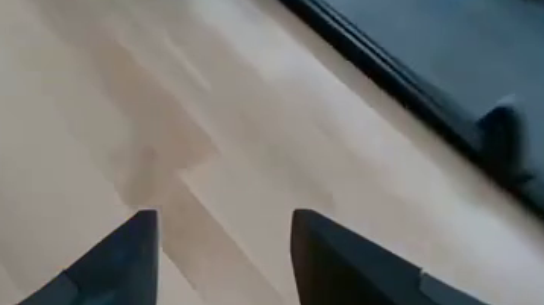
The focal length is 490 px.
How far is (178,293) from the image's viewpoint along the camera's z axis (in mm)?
327

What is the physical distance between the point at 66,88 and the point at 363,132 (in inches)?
10.54

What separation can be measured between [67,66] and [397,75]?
12.60 inches

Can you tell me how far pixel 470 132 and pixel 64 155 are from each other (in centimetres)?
37.0

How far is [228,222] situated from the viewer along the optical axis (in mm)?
371

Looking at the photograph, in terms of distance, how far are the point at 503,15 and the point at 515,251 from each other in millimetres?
2236

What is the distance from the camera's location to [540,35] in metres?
2.389

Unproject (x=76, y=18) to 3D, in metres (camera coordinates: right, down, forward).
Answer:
(-0.185, -0.127, 0.443)

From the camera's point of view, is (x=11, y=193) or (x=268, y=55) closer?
(x=11, y=193)

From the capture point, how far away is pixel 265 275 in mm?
356

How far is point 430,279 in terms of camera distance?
0.075m

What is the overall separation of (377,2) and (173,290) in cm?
203.5

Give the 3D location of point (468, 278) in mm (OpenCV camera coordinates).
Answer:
(149, 98, 412)

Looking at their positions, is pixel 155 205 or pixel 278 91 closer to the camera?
pixel 155 205

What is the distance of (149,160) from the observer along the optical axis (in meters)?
0.379

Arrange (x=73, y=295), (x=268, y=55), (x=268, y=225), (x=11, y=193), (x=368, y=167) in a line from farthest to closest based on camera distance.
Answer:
(x=268, y=55) → (x=368, y=167) → (x=268, y=225) → (x=11, y=193) → (x=73, y=295)

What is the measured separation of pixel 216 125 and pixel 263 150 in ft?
0.149

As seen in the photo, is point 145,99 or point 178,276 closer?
point 178,276

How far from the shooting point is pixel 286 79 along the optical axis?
47.9 cm

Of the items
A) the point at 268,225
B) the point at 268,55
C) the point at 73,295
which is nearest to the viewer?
the point at 73,295

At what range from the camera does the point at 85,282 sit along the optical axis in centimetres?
6.6

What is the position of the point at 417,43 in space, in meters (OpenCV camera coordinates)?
(0.557, -0.431, 2.061)

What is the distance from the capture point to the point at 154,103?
1.353 feet
